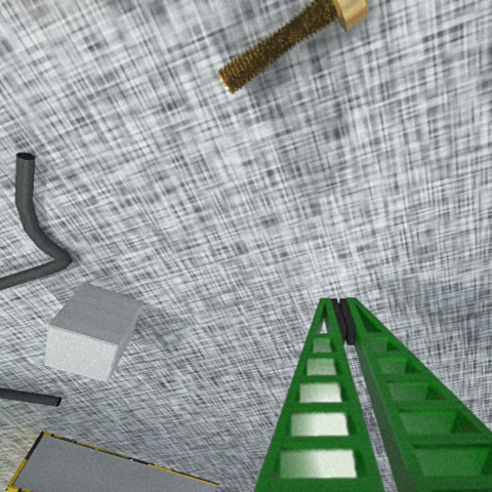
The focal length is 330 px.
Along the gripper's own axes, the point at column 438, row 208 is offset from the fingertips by 41 mm right, 27 mm up and 26 mm forward.
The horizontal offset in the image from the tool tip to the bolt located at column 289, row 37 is 17 mm left.
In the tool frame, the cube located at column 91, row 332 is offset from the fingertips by 96 mm left, 21 mm down and 12 mm forward.
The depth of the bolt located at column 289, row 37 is 88 mm.
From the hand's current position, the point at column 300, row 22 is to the left.
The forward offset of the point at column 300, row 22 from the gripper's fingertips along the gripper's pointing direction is 8 mm.
